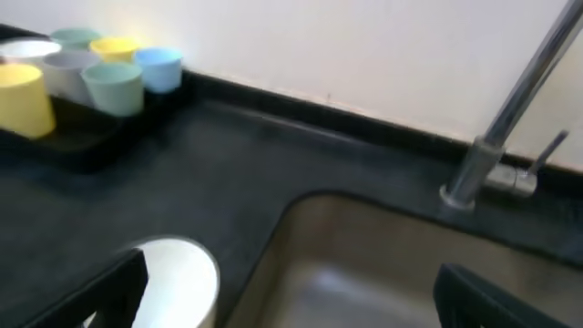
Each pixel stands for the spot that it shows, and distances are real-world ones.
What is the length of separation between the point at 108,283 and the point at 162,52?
0.53 metres

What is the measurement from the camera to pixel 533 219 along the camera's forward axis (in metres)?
0.41

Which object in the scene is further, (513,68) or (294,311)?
(513,68)

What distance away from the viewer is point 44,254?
289 mm

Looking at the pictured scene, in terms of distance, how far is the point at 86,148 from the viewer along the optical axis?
0.36m

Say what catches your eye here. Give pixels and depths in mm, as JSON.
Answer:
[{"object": "white cup", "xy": [175, 279], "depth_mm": 195}]

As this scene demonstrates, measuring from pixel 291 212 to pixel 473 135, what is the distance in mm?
319

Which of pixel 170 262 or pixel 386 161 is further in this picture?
pixel 386 161

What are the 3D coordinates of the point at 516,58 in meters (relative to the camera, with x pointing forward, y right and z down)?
(0.400, 0.305, -0.146)

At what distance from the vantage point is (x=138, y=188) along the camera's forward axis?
373mm

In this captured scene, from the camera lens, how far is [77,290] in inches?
2.78

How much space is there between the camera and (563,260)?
0.36 meters

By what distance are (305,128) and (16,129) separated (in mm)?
413

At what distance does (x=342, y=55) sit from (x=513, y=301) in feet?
1.45

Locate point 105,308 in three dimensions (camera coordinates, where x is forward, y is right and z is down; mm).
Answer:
(77, -48, 37)

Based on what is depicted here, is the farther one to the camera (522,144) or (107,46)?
(107,46)

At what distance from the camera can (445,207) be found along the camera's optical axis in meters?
0.41

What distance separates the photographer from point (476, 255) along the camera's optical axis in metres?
0.39
